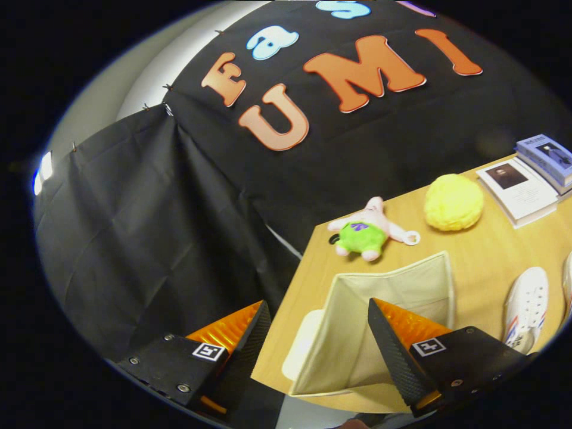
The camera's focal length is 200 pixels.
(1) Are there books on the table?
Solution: Yes, at the right side.
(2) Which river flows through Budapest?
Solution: The Danube flows through Budapest.
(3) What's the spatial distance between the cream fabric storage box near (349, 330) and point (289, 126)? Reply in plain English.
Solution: The vector from the cream fabric storage box near (349, 330) to point (289, 126) has a length of 0.793 meters.
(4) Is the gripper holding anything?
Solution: No, the gripper's fingers are open with nothing held between them.
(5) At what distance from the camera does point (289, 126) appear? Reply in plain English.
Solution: From the viewpoint of this photo, point (289, 126) is 0.728 meters away.
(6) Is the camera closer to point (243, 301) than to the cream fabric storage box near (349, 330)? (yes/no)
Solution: No.
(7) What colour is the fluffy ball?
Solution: Bright yellow.
